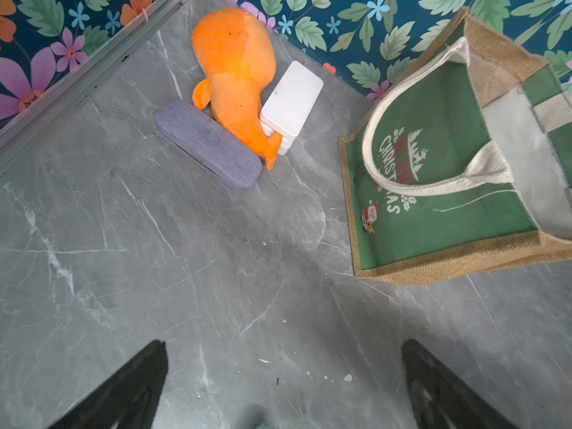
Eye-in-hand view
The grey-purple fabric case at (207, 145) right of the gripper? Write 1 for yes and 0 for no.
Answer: 0
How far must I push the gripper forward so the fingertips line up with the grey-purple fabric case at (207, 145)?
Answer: About 272 millimetres
